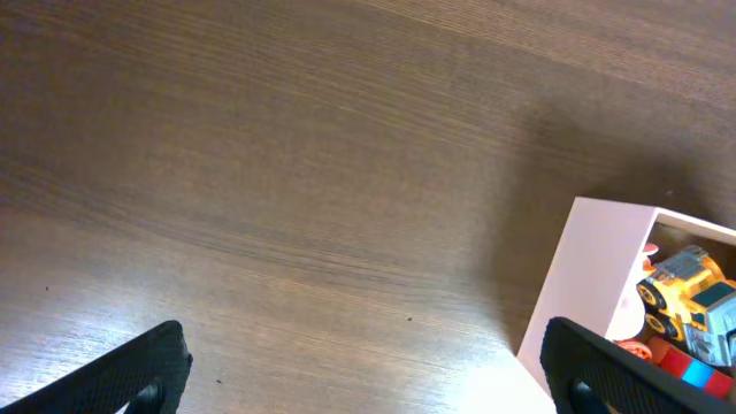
How far is the toy at column 685, row 292 laterally from where the fingertips are? Round it. 0.29 m right
Depth estimate for the toy at column 685, row 292, please. Round it. 0.34 m
